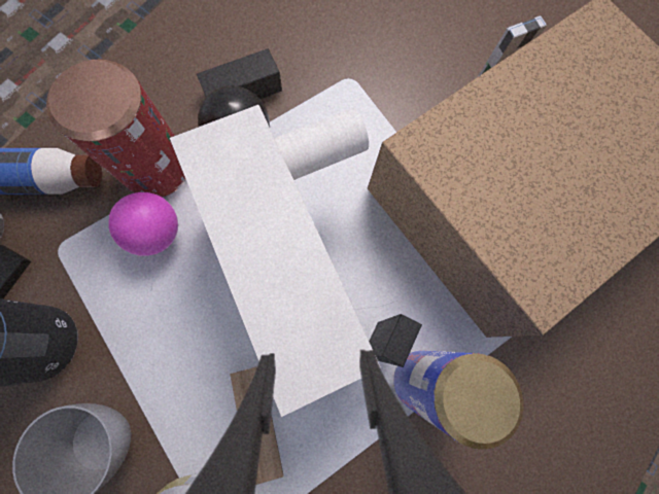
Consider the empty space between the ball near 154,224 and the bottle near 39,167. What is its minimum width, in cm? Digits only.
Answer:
4
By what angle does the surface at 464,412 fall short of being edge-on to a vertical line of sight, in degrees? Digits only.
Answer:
90
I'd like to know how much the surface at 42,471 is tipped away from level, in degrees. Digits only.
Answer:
82
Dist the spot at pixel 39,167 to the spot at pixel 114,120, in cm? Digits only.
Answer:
13
